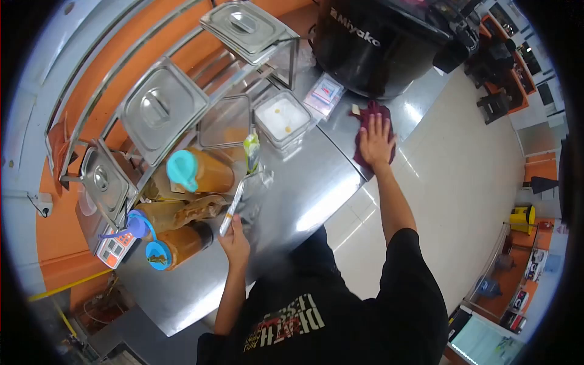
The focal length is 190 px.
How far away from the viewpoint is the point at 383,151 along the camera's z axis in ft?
1.57

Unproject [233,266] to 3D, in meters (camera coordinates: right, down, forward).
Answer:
(-0.123, 0.185, 0.368)

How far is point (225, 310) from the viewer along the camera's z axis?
1.085 feet

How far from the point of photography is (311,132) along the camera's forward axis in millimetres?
518

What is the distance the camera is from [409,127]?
52.8 cm

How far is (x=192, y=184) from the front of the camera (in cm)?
28.7

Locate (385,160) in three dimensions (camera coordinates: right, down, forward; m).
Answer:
(0.260, -0.057, 0.461)

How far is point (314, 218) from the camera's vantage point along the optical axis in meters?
1.04

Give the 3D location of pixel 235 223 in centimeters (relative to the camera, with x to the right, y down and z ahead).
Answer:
(-11.6, 8.8, 37.8)

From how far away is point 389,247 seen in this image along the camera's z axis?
0.33m

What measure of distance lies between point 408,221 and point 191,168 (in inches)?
17.66

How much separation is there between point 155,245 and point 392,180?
0.55 m

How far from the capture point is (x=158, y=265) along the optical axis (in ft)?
0.88

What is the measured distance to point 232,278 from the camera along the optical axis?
1.188 ft
